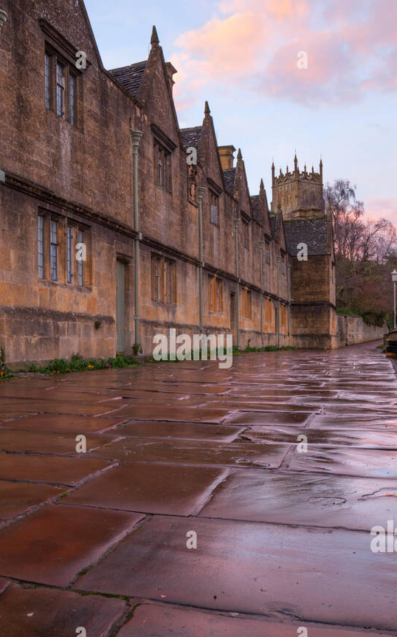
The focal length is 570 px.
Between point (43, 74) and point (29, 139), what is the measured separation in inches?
64.7

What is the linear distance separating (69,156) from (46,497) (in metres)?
11.0

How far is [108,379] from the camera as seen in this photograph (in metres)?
9.04

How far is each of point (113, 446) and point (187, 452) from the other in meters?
0.50

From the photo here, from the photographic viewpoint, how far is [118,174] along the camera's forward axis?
1476 centimetres

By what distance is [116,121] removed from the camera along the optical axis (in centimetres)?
1482

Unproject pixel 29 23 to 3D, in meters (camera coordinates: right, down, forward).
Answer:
(-3.12, -5.38, 11.15)

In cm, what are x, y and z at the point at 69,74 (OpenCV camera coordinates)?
(-277, -518, 1290)

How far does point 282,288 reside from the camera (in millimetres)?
38374

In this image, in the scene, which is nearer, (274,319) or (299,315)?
(274,319)

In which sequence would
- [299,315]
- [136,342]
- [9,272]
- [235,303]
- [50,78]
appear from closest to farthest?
[9,272] → [50,78] → [136,342] → [235,303] → [299,315]

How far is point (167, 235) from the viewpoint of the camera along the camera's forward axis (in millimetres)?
17939

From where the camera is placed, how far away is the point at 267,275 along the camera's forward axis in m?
33.7

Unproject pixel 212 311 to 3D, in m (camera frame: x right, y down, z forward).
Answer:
(0.53, -0.25, 22.38)

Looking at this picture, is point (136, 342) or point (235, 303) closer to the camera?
point (136, 342)

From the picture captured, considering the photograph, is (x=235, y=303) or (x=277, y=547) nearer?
(x=277, y=547)

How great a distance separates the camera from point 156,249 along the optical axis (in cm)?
1693

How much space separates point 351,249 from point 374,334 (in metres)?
9.37

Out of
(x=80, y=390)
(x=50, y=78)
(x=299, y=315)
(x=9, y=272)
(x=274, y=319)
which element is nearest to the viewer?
(x=80, y=390)

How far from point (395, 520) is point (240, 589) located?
0.85m

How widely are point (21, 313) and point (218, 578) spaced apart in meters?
9.26

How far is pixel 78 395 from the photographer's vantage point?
6474 mm

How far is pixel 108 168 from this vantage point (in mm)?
14227
